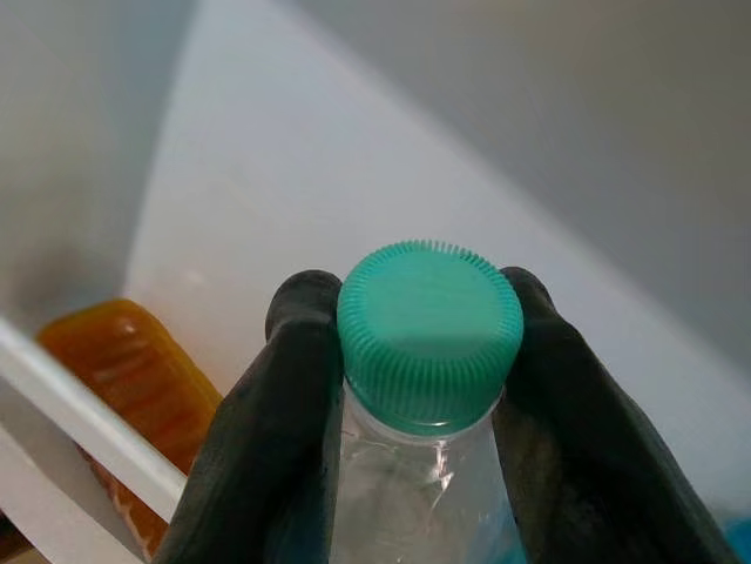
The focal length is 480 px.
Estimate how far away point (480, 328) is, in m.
0.07
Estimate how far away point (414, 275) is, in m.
0.08
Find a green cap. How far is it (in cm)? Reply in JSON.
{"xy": [431, 322], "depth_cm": 7.5}
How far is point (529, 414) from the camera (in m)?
0.07
